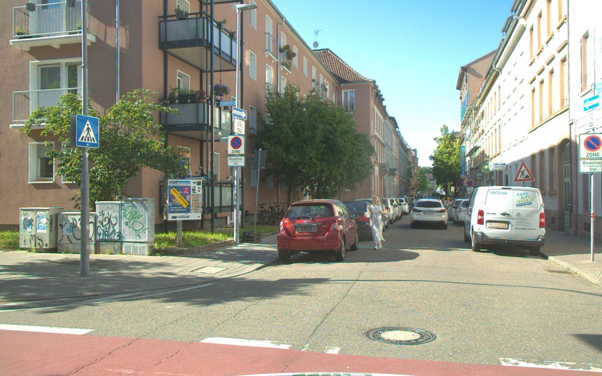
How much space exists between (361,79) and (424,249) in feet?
127

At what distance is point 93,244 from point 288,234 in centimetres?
512

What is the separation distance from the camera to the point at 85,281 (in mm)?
9656

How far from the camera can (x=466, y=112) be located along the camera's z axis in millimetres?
58209

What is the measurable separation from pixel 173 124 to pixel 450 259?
10619mm

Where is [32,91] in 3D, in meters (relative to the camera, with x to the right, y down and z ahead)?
(-9.82, -3.18, 18.18)

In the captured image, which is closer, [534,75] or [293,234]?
[293,234]

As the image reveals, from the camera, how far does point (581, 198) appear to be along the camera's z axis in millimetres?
19280

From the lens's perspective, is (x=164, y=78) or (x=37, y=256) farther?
(x=164, y=78)

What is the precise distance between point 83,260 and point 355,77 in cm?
4308

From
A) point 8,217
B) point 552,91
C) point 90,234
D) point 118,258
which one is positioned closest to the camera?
point 118,258

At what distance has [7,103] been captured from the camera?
18385 mm

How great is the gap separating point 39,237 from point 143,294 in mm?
6511

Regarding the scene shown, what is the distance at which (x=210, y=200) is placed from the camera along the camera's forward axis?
17925mm

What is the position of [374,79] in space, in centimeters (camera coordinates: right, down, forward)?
(758, -1118, 5616)

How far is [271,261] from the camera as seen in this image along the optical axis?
497 inches

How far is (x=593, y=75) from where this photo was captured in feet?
56.9

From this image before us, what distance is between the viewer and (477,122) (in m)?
61.1

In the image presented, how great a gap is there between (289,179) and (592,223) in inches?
616

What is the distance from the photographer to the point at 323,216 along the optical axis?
12604mm

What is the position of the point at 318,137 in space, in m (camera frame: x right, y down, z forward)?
(0.60, -2.19, 24.51)

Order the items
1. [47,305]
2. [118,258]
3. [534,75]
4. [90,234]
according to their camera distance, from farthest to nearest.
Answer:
[534,75] > [90,234] > [118,258] > [47,305]
